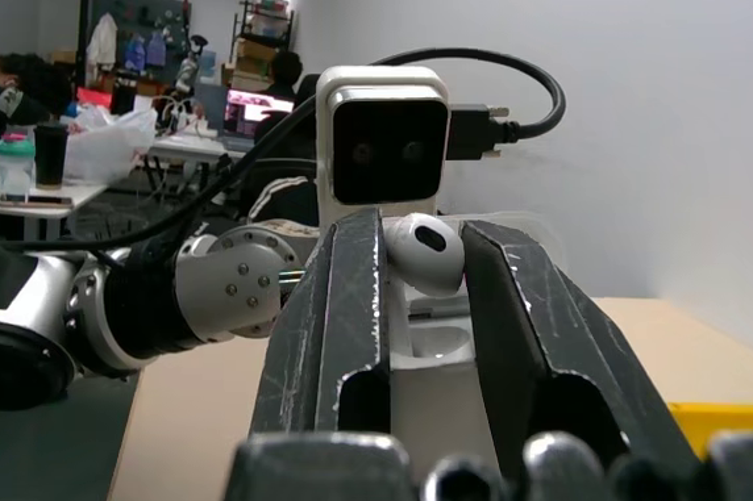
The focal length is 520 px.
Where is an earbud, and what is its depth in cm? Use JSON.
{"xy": [424, 247], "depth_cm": 9.5}
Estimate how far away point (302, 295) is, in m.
0.071
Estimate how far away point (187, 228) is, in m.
0.263
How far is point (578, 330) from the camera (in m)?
0.064
